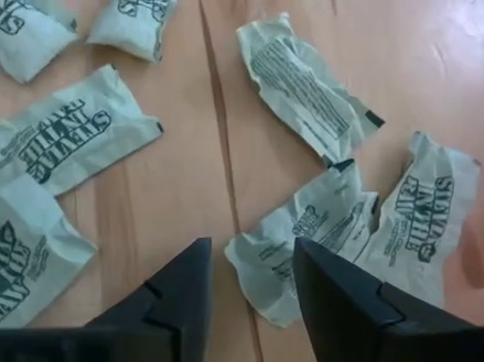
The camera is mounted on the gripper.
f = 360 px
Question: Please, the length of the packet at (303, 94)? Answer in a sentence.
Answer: It's 5.8cm long.

